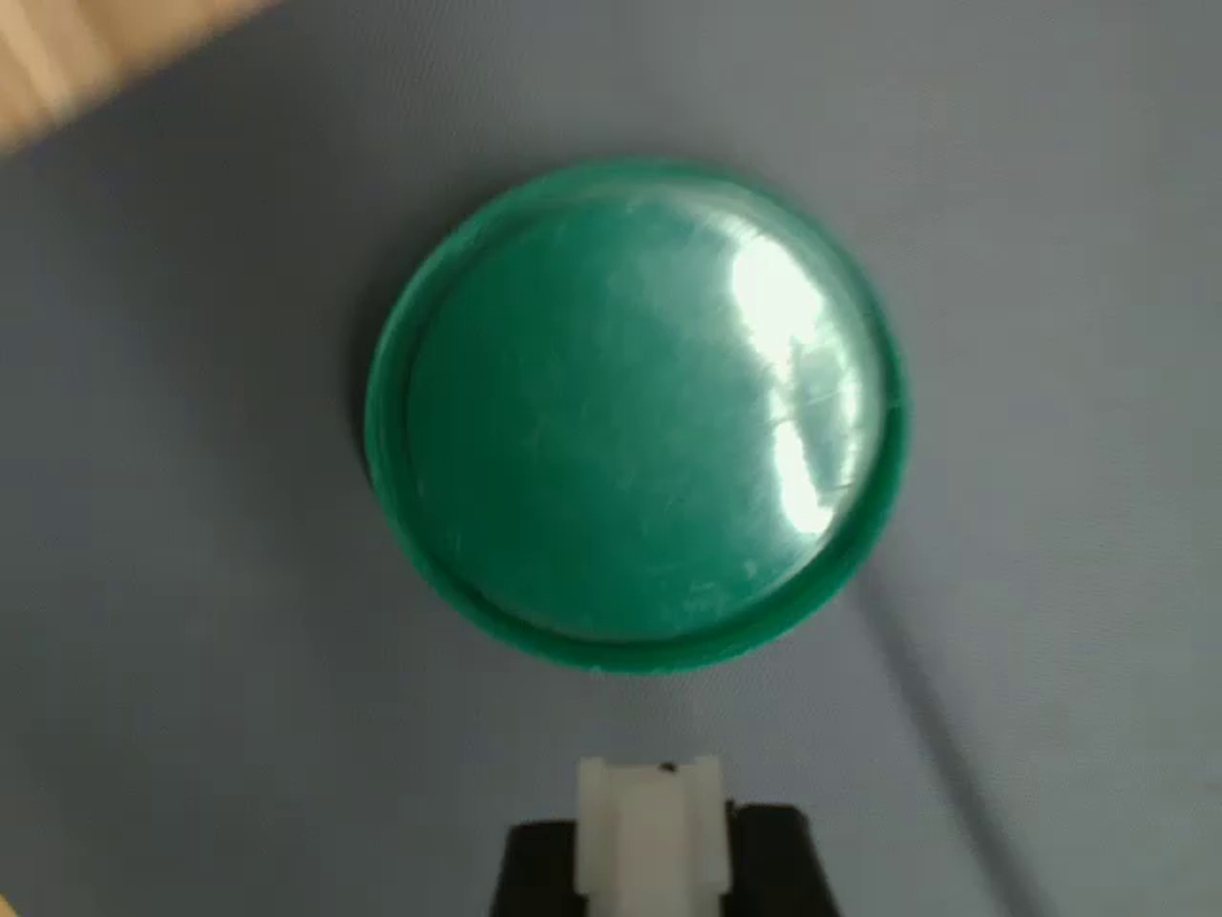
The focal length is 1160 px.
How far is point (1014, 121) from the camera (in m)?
0.181
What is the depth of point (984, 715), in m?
0.213
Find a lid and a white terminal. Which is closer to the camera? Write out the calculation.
Lid: at (632, 411), depth: about 19.1 cm
White terminal: at (653, 822), depth: about 10.6 cm
Depths: 10.6 < 19.1
Closer: white terminal
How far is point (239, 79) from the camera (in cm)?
17.9
